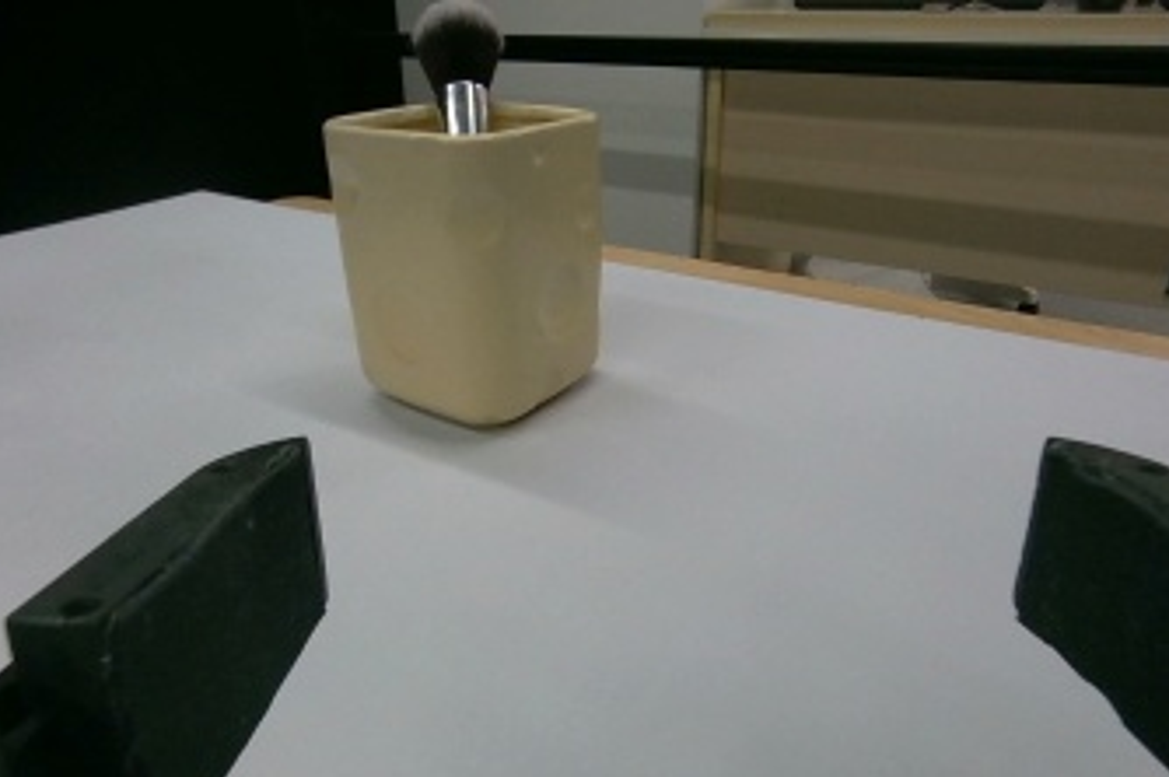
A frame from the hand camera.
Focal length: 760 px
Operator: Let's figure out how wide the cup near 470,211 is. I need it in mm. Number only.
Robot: 96
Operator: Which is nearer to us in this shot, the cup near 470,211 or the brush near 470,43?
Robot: cup
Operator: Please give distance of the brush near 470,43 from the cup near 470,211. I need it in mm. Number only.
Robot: 95
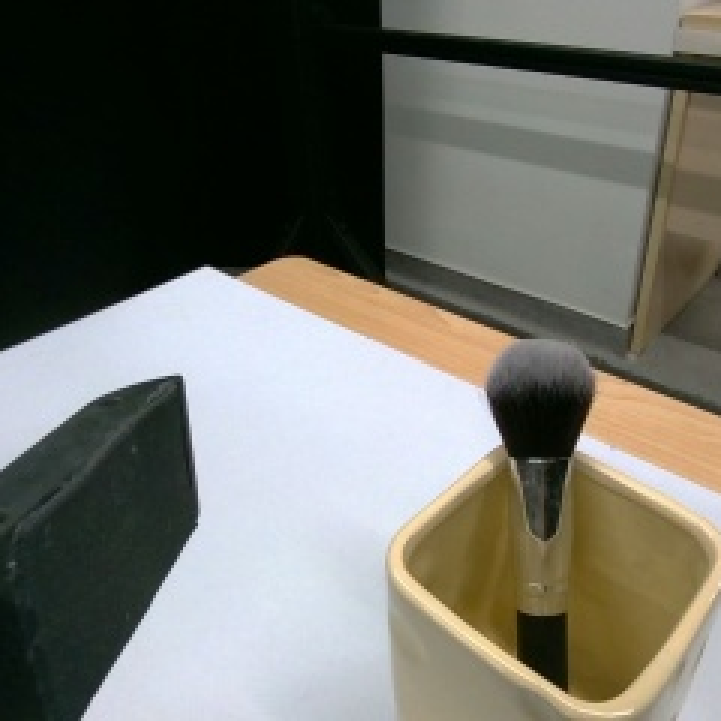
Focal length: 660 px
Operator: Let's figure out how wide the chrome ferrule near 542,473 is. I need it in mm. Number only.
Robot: 17
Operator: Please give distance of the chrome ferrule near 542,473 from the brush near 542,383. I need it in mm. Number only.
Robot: 28
